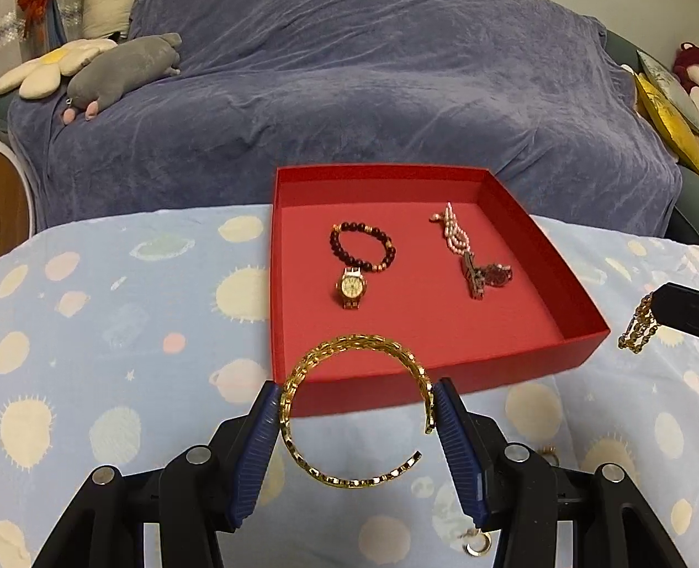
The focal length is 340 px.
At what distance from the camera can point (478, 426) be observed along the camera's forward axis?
0.283ft

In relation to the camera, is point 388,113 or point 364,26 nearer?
point 388,113

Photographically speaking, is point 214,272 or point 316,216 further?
point 316,216

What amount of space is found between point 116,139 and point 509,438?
1.002 m

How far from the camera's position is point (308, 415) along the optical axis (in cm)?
20.2

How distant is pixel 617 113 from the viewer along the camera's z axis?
2.864ft

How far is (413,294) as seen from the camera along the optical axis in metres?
0.285

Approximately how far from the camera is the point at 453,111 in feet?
2.373

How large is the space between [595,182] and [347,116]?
28.17 inches

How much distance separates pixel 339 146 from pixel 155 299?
23.69 inches

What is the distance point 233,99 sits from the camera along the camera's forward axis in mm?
717

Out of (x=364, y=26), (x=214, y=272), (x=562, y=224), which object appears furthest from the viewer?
(x=364, y=26)

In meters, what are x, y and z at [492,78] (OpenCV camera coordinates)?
(0.465, -0.690, 0.915)

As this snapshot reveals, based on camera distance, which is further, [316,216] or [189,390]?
[316,216]

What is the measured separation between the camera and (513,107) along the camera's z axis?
0.786 m

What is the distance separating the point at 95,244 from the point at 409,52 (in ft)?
3.427

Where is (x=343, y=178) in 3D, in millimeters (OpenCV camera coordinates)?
(-7, -112, 351)

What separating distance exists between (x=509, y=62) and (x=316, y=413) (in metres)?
1.283

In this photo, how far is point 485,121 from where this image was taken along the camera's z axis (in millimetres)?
727

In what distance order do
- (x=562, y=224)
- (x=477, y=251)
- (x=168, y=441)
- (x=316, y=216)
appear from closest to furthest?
1. (x=168, y=441)
2. (x=477, y=251)
3. (x=316, y=216)
4. (x=562, y=224)

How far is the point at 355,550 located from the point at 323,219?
297mm

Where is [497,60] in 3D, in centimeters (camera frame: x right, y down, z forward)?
(50.6, -79.3, 93.2)

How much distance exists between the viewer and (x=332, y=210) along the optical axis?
0.364 metres
